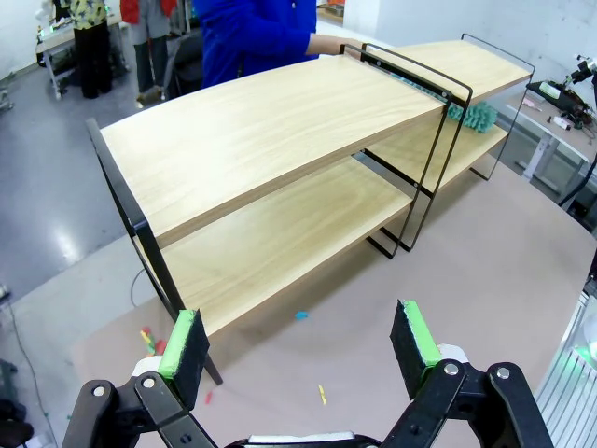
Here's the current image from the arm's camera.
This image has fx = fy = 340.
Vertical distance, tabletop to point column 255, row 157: 34.0 cm
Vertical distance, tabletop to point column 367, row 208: 15.5 cm
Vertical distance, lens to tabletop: 52.2 cm
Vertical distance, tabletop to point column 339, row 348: 0.0 cm
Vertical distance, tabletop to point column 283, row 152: 34.0 cm
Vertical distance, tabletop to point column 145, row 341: 0.0 cm
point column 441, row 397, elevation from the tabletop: 43.3 cm
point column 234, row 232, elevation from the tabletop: 15.6 cm
